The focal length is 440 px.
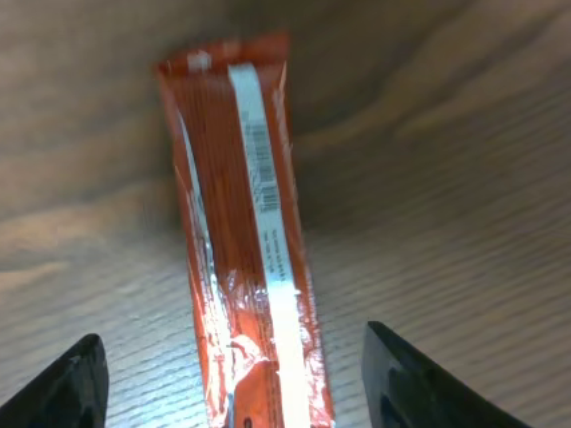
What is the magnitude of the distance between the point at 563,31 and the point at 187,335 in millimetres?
186

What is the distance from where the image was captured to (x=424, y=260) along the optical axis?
17.4 centimetres

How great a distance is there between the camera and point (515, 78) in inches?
7.08

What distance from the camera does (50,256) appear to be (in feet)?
0.515

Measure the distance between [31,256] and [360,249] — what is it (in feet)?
0.417

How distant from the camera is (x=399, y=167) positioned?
0.570ft

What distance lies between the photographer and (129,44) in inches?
6.39

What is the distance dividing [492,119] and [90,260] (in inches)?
6.47

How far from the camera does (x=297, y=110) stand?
17.0 cm

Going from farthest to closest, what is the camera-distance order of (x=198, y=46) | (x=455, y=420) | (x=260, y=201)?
(x=198, y=46), (x=260, y=201), (x=455, y=420)

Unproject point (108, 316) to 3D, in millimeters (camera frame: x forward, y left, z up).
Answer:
(159, 68, -39)

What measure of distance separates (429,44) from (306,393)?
0.453ft

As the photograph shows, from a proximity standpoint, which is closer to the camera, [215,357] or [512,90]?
[215,357]

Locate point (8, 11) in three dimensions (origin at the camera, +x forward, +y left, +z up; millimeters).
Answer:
(157, 109, 81)

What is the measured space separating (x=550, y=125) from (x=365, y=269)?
90 mm

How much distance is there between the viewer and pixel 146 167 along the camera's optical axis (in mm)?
162

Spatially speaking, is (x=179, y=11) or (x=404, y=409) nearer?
(x=404, y=409)

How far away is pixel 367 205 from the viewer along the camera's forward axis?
0.172 metres

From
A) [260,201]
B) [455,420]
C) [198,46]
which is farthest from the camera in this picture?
[198,46]

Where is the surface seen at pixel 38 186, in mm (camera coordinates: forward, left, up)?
(157, 96, 11)

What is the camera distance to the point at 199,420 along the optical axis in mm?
163
